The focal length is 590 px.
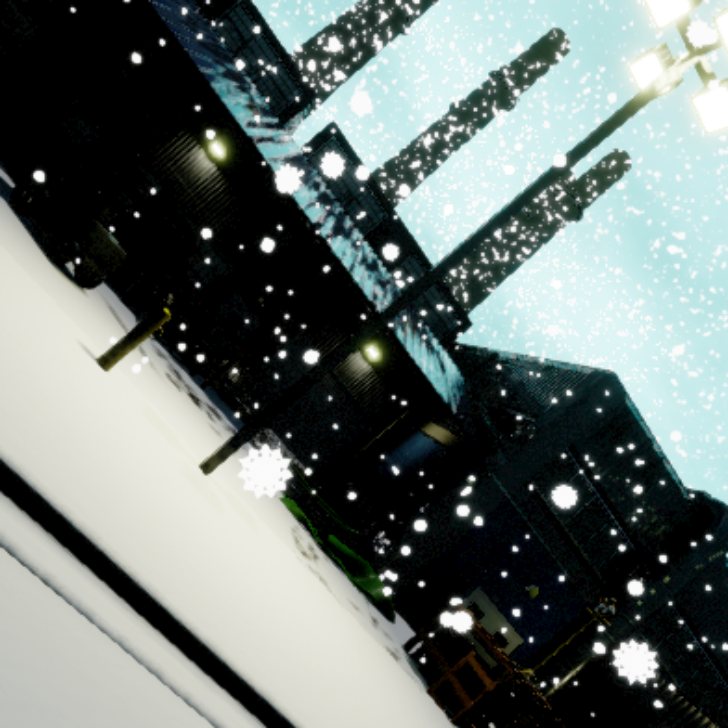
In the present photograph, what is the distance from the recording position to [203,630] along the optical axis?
14.0 ft

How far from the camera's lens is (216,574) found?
18.3 ft

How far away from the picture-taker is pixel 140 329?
26.7 ft

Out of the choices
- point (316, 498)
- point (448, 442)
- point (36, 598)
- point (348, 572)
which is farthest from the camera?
point (448, 442)

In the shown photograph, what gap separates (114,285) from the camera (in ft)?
55.9

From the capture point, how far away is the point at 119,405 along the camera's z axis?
24.1 feet

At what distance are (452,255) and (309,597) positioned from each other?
551 cm

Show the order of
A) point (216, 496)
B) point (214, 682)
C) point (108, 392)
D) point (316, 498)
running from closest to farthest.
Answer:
1. point (214, 682)
2. point (108, 392)
3. point (216, 496)
4. point (316, 498)

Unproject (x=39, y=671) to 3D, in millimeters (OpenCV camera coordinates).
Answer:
(-1723, 1631, 2878)

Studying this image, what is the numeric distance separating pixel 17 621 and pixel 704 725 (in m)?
20.0

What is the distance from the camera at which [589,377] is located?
1995 cm

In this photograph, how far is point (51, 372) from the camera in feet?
19.6

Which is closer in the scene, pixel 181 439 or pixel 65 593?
pixel 65 593

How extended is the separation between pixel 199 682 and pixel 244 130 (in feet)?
51.5

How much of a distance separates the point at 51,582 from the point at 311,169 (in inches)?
834

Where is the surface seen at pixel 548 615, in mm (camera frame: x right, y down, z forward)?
(6423, 8836, 20020)

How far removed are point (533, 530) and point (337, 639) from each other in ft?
42.1

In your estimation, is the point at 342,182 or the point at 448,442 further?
the point at 342,182

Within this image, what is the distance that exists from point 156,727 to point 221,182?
21797mm

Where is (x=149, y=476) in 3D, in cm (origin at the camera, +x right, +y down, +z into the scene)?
(-232, 123, 619)

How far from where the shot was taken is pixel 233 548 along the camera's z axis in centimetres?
683

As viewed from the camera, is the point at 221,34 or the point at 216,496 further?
the point at 221,34

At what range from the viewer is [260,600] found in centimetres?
621
